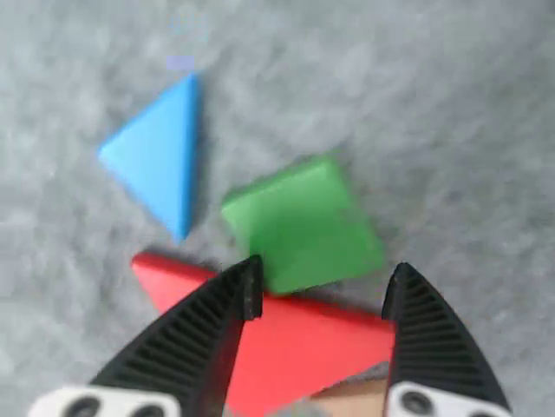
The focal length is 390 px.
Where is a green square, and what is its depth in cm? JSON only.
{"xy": [303, 222], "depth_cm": 10.6}
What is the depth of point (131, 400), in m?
0.071
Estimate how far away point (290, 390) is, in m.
0.127
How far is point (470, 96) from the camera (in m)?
0.106
